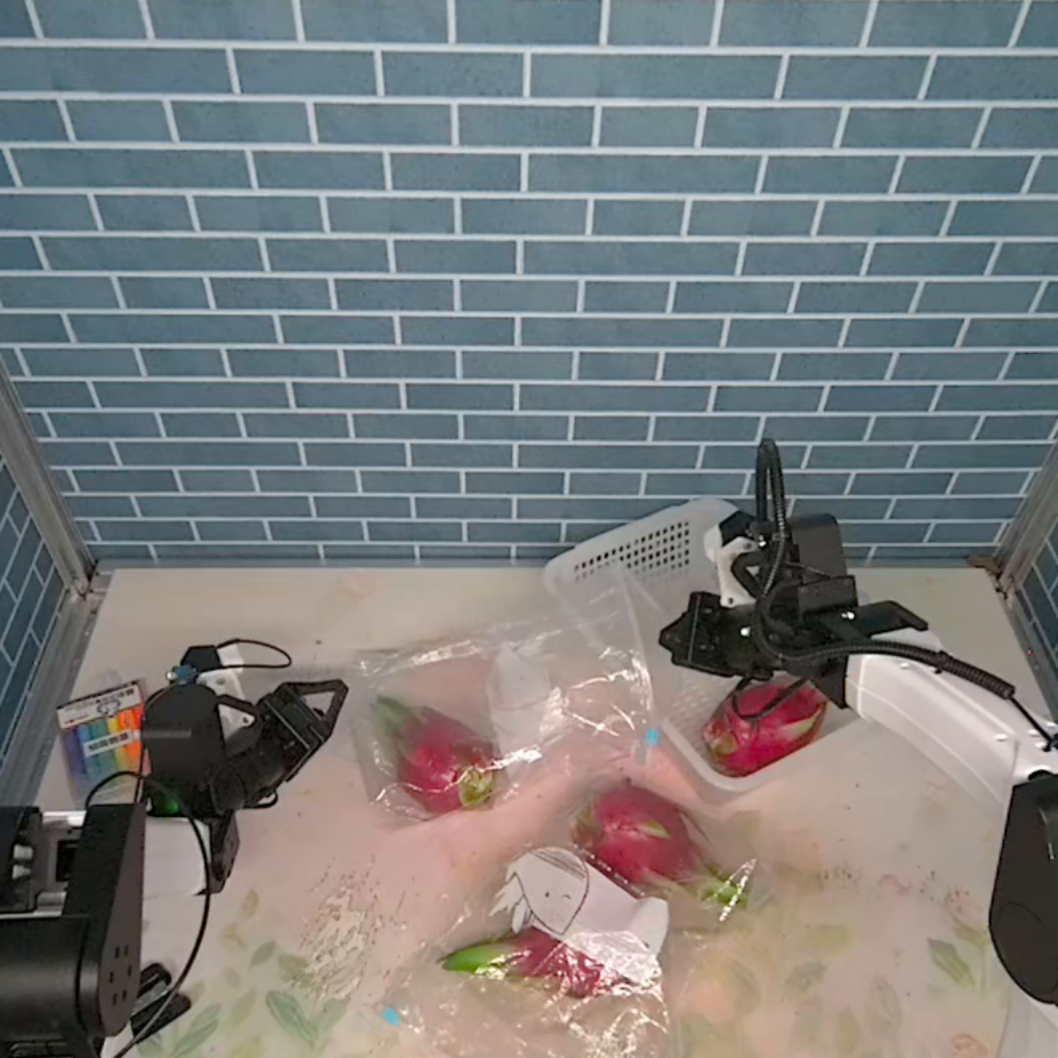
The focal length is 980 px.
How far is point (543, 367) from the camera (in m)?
1.045
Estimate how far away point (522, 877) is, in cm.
89.1
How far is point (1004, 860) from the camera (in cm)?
54.5
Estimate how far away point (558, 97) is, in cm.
83.8
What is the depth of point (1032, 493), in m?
1.187
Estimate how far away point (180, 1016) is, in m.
0.874
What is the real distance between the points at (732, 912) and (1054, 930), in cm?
38.2
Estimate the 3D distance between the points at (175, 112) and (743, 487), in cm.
71.5
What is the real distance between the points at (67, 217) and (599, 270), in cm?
50.7
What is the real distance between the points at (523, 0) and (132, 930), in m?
0.752
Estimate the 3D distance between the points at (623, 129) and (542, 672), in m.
0.513
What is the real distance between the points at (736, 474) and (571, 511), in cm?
20.2
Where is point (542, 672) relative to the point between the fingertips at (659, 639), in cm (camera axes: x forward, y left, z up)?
7.3, 11.2, -3.4
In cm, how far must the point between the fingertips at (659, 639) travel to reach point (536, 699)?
14.5
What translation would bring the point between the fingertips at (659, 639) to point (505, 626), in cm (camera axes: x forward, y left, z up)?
6.1, 15.1, 1.5
